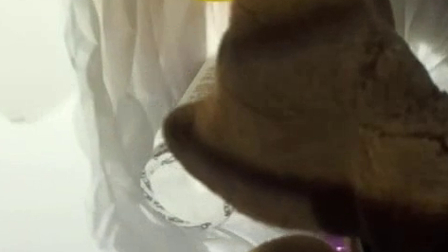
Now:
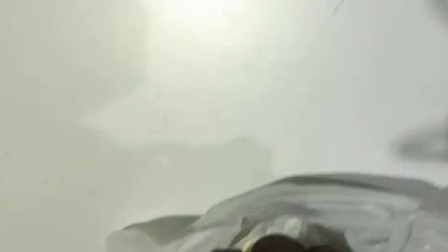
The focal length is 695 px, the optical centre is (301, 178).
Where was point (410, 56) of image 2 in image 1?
out of view
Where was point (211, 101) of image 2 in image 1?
out of view
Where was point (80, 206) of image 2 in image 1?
out of view
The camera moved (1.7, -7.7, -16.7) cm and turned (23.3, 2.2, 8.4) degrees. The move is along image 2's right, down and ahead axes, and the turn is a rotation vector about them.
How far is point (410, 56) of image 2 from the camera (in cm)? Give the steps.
Same point in image 1: out of view, so can't triangulate
Depth ≈ 41.7 cm
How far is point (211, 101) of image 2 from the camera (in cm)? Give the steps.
Same point in image 1: out of view, so can't triangulate
Depth ≈ 43.9 cm
